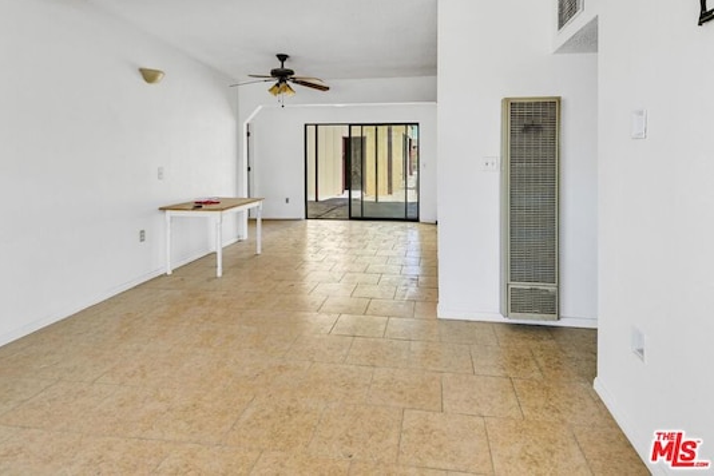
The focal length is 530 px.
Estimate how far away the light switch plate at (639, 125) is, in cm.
205.7
